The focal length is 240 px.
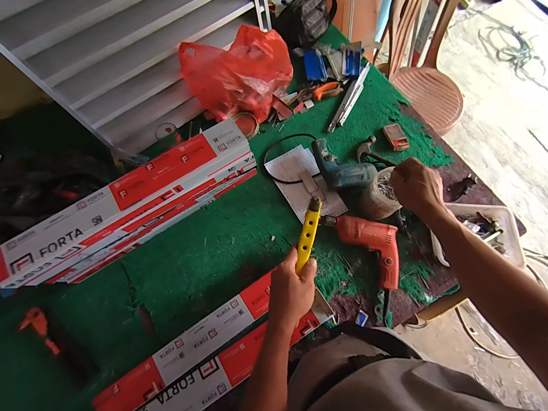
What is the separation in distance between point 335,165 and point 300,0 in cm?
63.2

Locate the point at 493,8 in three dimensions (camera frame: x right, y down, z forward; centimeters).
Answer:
(166.8, -149.5, 183.3)

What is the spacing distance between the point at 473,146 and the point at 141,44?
178.4 cm

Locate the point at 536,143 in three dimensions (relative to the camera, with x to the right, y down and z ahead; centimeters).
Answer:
(161.2, -37.9, 148.3)

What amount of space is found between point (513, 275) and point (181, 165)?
631 millimetres

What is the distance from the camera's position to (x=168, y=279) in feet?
2.146

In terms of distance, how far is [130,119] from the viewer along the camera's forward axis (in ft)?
2.380

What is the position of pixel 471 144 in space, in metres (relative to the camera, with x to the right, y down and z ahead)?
(1.218, -0.374, 1.484)

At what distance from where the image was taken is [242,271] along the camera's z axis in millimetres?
669

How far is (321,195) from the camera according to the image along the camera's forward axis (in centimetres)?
71.3

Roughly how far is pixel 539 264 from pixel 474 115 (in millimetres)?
956

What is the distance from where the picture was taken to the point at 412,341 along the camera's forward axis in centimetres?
115.9

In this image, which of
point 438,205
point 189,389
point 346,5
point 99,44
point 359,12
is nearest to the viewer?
point 438,205

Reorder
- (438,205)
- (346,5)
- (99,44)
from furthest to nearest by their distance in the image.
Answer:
(346,5)
(99,44)
(438,205)

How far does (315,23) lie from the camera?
0.858 metres

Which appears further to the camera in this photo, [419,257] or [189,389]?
[419,257]

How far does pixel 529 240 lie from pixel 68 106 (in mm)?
2095

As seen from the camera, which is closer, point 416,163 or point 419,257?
point 416,163

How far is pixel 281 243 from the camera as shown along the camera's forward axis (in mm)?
683

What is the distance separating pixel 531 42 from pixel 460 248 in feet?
7.674

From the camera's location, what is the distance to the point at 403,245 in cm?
66.6

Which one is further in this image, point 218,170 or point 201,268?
point 201,268

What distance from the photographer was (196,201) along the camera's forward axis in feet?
2.187
